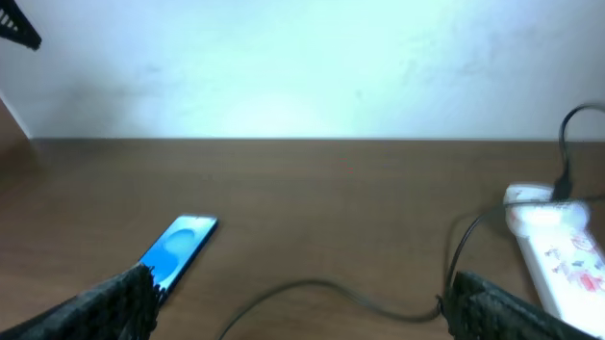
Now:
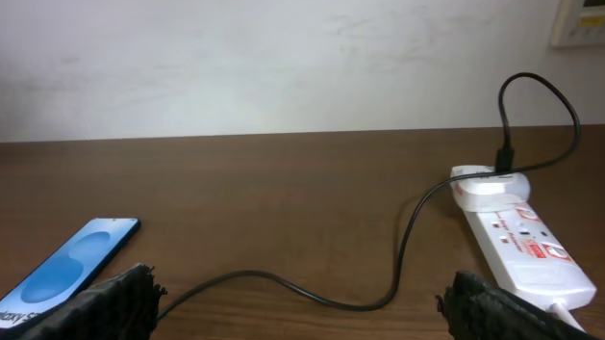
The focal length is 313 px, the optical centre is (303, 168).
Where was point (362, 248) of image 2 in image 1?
[414, 262]
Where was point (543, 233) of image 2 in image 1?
[597, 266]
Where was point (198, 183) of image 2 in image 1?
[264, 187]
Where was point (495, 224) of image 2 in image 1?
[547, 253]
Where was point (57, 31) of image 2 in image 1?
[145, 46]
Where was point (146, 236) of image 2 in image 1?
[223, 236]
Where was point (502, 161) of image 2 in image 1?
[560, 191]
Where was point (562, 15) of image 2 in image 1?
out of view
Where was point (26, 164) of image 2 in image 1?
[119, 160]
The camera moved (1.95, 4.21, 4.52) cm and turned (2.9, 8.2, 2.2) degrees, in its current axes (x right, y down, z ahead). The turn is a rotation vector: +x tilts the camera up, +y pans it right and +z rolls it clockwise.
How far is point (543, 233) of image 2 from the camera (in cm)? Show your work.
In image 1: (597, 266)
Lens distortion: small
Corrected for the turn = (597, 266) rotated by (-2.9, -8.2, -2.2) degrees = (529, 262)
Shift in y = 262 - 233 = 29 px
Pixels from centre = 262 - 168 = 94 px
Depth = (focal length * move down - pixels from centre * move ahead) / shift = (313 * 4.21 - 94 * 4.52) / 29 = (1317.73 - 424.88) / 29 = 892.85 / 29 = 30.8 cm
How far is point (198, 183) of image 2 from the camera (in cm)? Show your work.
In image 1: (264, 187)
Lens distortion: small
Corrected for the turn = (264, 187) rotated by (-2.9, -8.2, -2.2) degrees = (218, 206)
Shift in y = 206 - 183 = 23 px
Pixels from centre = 206 - 168 = 38 px
Depth = (focal length * move down - pixels from centre * move ahead) / shift = (313 * 4.21 - 38 * 4.52) / 23 = (1317.73 - 171.76) / 23 = 1145.97 / 23 = 49.8 cm
